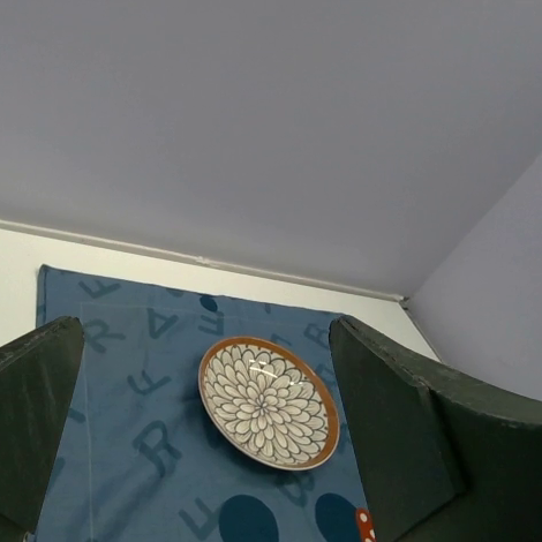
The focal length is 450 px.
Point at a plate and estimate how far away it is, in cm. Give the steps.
Location: (275, 409)
Endpoints: (212, 347), (326, 461)
Span in the image = sqrt((326 - 212)**2 + (461 - 347)**2) = 161 px
Real span ~ 20.6 cm
Distance from the camera = focal length * real span / span in the image = 450 * 20.6 / 161 = 57.6 cm
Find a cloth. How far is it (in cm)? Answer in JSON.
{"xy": [147, 469], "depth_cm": 47.9}
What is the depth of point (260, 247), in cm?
86.6
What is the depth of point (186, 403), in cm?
56.8
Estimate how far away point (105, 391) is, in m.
0.531
